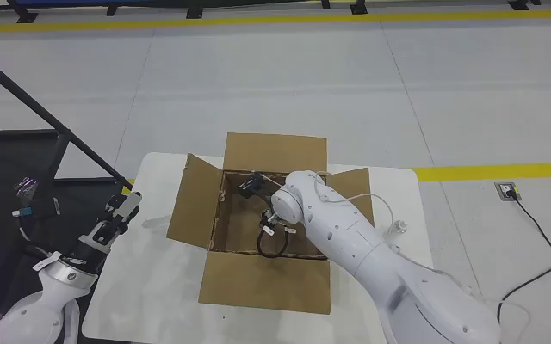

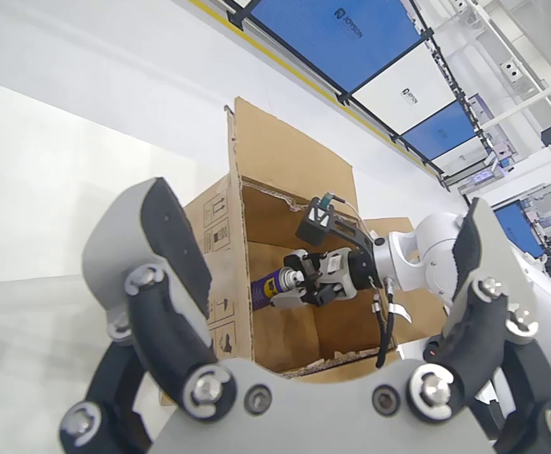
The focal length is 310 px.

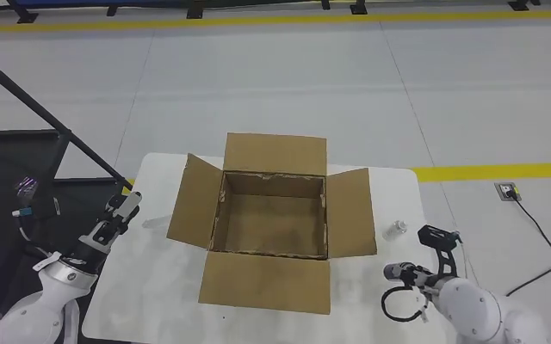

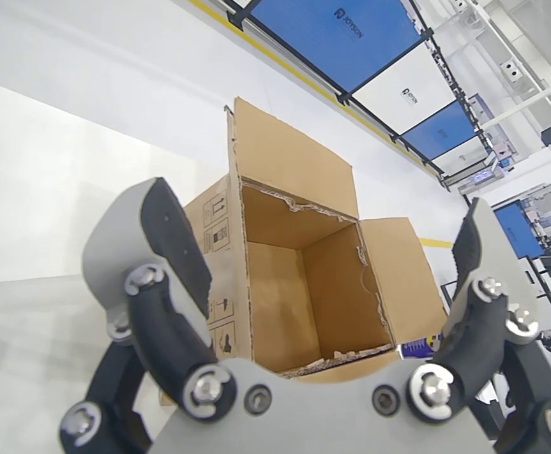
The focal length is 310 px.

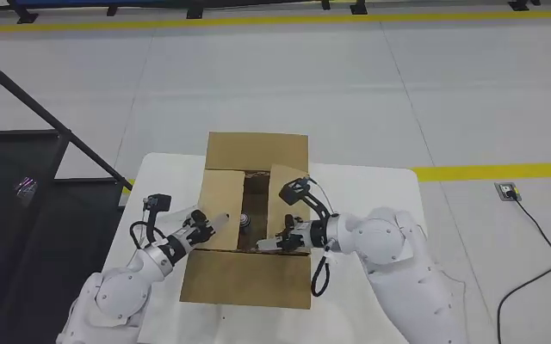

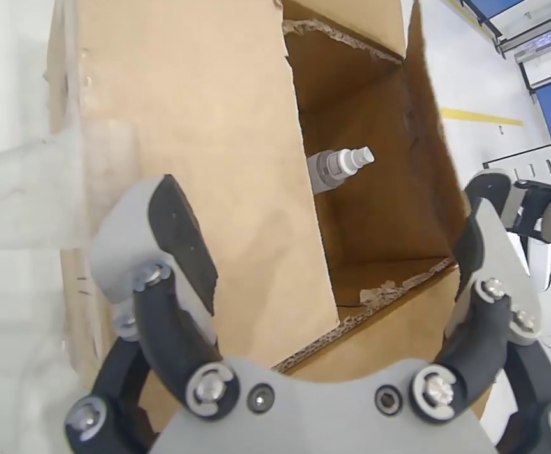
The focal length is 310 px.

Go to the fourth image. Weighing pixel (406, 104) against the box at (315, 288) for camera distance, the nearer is the box at (315, 288).
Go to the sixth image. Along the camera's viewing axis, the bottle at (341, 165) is 267mm out.
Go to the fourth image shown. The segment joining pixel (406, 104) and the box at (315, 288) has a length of 3504mm.
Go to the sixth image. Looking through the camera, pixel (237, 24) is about 172mm away.
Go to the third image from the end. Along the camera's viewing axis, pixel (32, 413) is 317mm out.
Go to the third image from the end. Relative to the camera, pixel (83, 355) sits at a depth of 361mm.
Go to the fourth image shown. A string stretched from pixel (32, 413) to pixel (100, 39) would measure 1503mm.
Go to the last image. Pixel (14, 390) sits 227mm from the camera.
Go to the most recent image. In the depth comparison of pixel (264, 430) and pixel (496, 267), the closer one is pixel (264, 430).
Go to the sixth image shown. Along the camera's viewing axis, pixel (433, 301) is 258mm out.
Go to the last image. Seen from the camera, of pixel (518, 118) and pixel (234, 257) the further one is pixel (518, 118).
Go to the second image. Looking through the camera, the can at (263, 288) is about 482mm away.
